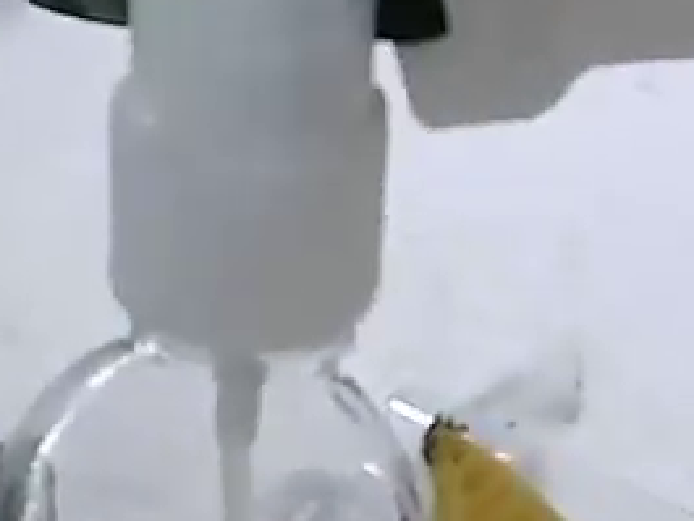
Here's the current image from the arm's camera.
Depth estimate for pixel <137, 205>, please. Measure in centimeters. Answer: That's 10.0 centimeters.
Could you check which is nearer to the camera, pixel <1, 108> or pixel <352, 425>? Answer: Pixel <352, 425> is closest.
How far does the camera sit from pixel <79, 496>? Measure in centimeters. Answer: Pixel <79, 496> sits about 10.4 centimeters away.
Which of pixel <320, 226> and pixel <77, 252> is the camera farther from? Answer: Pixel <77, 252>, it's more distant.
What is the distance between the camera and pixel <352, 268>? Measure in centimeters. Answer: The depth is 10.3 centimeters.
